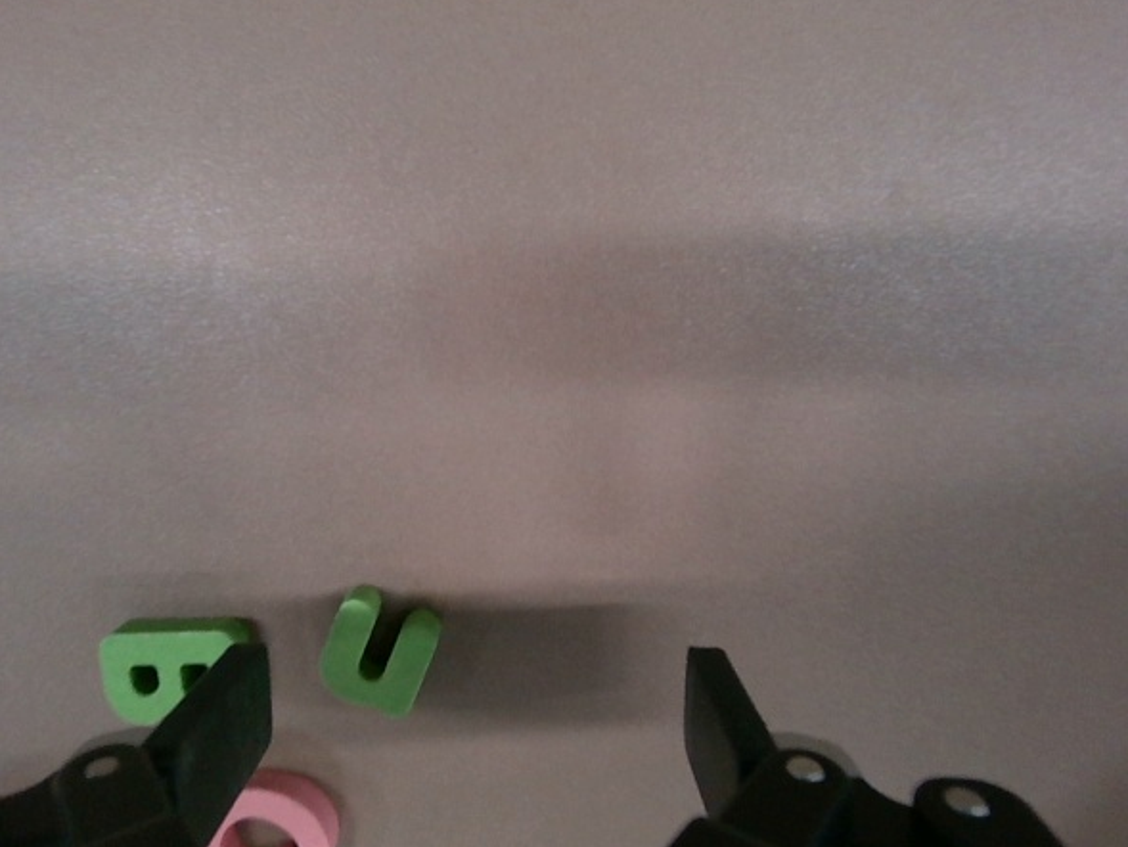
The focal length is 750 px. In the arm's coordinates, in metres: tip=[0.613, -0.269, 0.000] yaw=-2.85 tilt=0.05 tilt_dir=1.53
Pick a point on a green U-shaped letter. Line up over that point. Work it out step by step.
Green U-shaped letter: at (383, 646)
Spot straight below the gripper: (479, 673)
Offset right in the picture ≈ -0.022 m
Offset up in the picture ≈ 0.008 m
Picture right, in the arm's axes = (cos(yaw), sin(yaw)) = (cos(-2.85), sin(-2.85)) = (-0.958, -0.287)
Picture up, in the arm's axes = (-sin(yaw), cos(yaw)) = (0.287, -0.958)
Move = offset right × picture right + offset up × picture up = -0.022 × (-0.958, -0.287) + 0.008 × (0.287, -0.958) = (0.023, -0.001) m
Goal = tip + move = (0.613, -0.269) + (0.023, -0.001) = (0.636, -0.270) m
Distance to move = √(0.023² + (-0.001)²) = 0.023 m
Lined up to begin with (within 0.02 m)? 0.023 ≥ 0.02, so no
